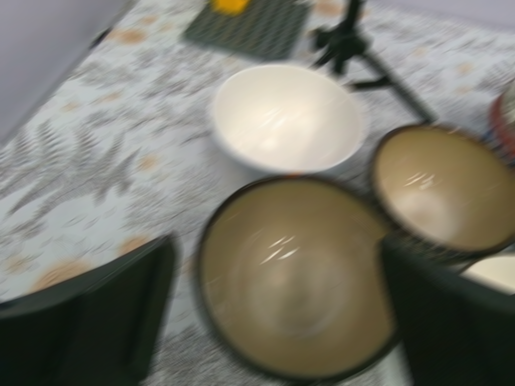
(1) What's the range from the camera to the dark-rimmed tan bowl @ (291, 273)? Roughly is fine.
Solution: ~25 cm
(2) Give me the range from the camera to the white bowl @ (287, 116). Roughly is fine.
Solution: ~30 cm
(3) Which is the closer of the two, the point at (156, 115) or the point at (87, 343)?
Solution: the point at (87, 343)
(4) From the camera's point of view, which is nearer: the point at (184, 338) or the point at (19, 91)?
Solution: the point at (184, 338)
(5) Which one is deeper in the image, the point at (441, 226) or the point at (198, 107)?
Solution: the point at (198, 107)
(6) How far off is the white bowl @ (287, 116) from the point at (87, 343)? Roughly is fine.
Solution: ~25 cm
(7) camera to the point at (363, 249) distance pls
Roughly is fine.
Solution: ~22 cm
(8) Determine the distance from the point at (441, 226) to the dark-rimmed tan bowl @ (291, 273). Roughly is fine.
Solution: ~14 cm
